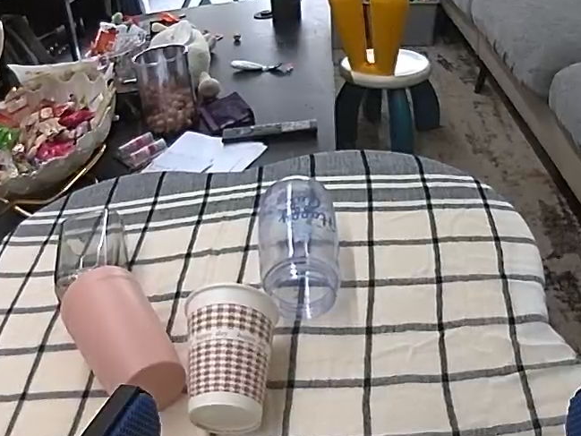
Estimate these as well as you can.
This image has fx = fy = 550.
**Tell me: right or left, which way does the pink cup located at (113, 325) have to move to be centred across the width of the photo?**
right

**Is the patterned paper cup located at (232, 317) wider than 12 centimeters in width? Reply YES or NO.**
NO

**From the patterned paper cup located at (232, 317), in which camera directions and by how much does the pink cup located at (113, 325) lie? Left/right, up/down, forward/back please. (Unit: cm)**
left: 9.2 / down: 0.9 / back: 0.4

